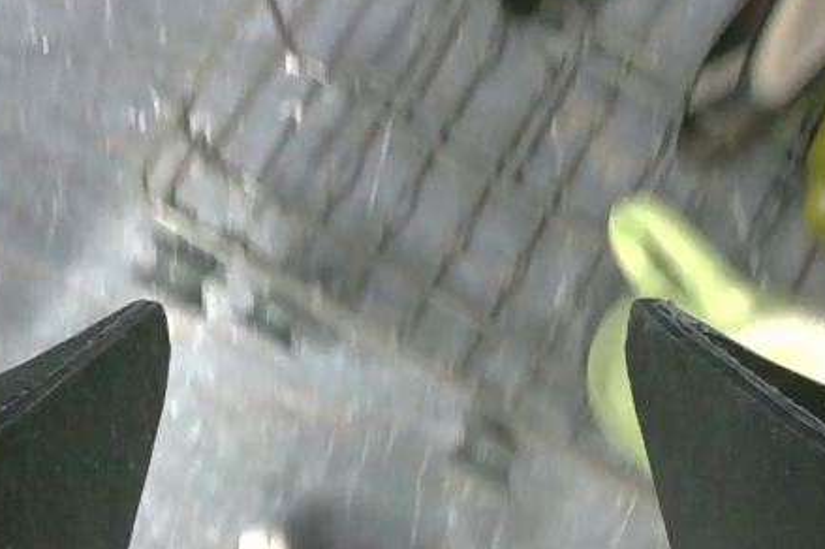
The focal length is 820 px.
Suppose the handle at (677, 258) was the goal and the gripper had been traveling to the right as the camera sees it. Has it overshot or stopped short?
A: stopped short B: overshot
A
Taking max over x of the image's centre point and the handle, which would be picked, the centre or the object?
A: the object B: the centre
A
